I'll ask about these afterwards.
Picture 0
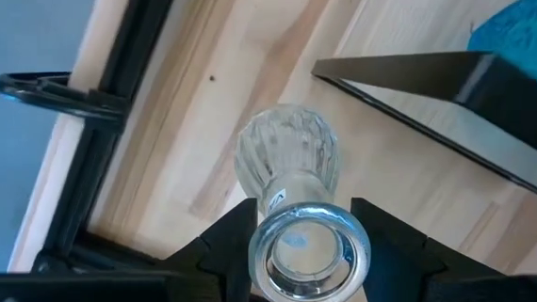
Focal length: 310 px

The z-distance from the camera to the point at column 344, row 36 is 18.4 centimetres.
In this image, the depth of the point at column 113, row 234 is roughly 25.5 centimetres.
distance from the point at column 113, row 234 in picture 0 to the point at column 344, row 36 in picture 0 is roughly 23.4 centimetres
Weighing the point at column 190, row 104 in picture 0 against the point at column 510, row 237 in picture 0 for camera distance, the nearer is the point at column 190, row 104 in picture 0.
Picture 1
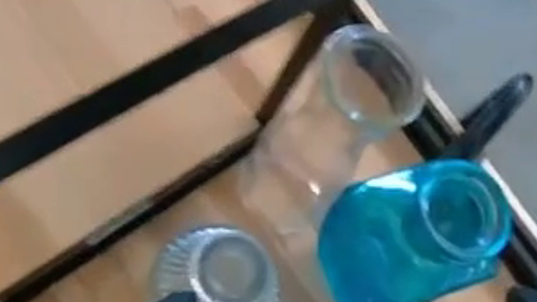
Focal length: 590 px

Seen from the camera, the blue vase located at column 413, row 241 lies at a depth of 26.2 centimetres.
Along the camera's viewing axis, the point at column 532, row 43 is 167.4 centimetres out.
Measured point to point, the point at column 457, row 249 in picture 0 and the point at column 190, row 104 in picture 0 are 26.9 centimetres apart.
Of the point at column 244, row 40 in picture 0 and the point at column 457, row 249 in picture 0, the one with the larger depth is the point at column 457, row 249 in picture 0.
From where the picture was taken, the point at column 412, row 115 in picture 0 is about 19.4 centimetres away.
